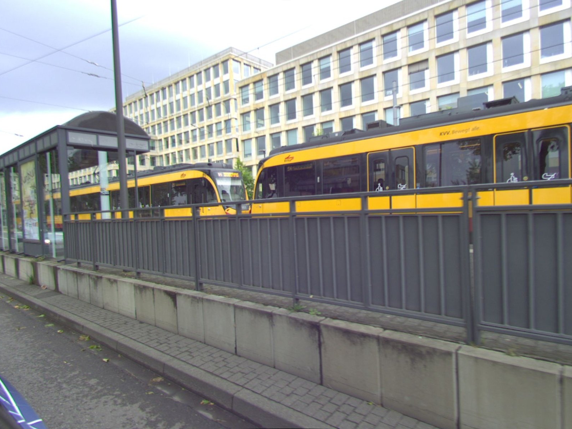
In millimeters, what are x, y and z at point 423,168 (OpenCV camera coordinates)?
(3905, -1251, 10059)

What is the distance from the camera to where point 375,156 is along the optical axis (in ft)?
36.2

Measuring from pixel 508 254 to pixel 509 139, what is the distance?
26.5ft

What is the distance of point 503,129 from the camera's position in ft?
28.7

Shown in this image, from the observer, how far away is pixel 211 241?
3812 millimetres

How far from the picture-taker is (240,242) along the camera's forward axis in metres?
3.47

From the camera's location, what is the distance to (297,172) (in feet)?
42.8

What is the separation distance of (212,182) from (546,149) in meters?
12.7

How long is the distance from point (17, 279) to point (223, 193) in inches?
441

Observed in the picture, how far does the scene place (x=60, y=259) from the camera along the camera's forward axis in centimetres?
747

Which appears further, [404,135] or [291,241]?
[404,135]

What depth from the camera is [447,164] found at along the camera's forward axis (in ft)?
38.8

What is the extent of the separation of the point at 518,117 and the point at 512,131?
1.10 feet

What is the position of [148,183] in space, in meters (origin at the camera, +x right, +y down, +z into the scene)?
(-7.71, -1.69, 20.03)

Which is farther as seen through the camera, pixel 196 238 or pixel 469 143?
pixel 469 143

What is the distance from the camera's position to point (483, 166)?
8.99 meters

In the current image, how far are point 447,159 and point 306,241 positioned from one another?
10.4 meters

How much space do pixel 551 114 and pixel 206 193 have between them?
1325 centimetres

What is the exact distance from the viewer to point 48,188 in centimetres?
718

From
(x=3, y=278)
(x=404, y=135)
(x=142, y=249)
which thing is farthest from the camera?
(x=404, y=135)

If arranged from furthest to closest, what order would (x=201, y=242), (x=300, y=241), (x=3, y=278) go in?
(x=3, y=278) > (x=201, y=242) > (x=300, y=241)

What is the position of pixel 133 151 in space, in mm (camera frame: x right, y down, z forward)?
(-3373, -1372, 7935)

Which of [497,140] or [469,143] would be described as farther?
[469,143]
